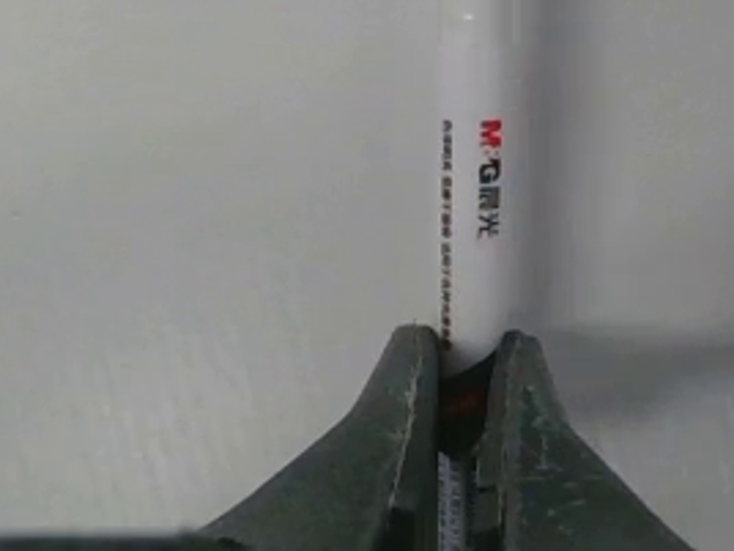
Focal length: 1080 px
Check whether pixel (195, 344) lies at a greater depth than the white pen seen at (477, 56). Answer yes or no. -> Yes.
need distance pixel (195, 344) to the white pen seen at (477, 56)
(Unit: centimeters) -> Estimated: 7.1 cm.
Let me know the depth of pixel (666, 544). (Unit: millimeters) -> Approximately 79 mm.
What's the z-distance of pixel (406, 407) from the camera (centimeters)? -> Around 11.2 cm.
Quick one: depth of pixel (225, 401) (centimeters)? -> About 17.7 cm from the camera.
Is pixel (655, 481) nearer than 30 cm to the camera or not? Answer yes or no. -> Yes.
